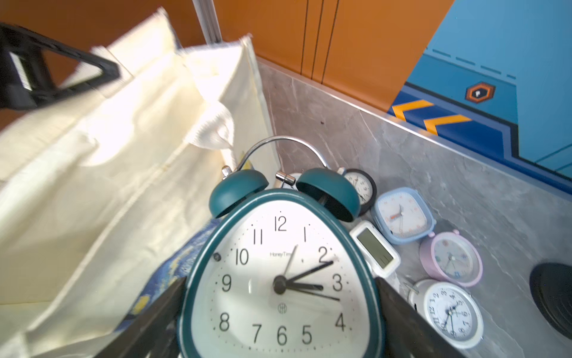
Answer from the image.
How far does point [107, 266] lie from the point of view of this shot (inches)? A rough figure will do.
The camera is 6 in from point [107, 266].
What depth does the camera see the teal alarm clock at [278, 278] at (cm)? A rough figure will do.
Maybe 10 cm.
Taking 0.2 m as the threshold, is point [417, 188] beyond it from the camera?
Yes.
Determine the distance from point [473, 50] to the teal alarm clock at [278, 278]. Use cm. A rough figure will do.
Estimated: 52 cm.
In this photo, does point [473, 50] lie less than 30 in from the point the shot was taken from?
Yes.
